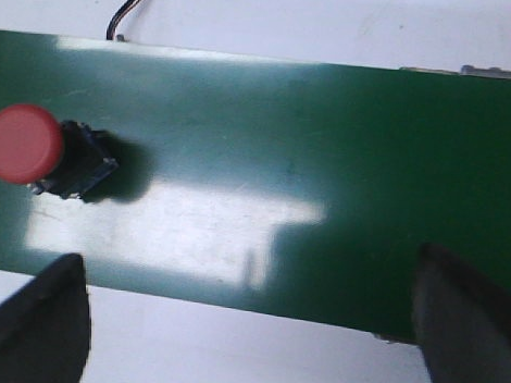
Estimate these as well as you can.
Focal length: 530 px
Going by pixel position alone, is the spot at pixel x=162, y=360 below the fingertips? Yep.
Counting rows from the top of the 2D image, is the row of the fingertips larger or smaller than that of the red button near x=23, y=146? Larger.
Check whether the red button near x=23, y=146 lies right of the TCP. Nope.
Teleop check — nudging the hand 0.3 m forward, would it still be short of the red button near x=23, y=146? Nope.
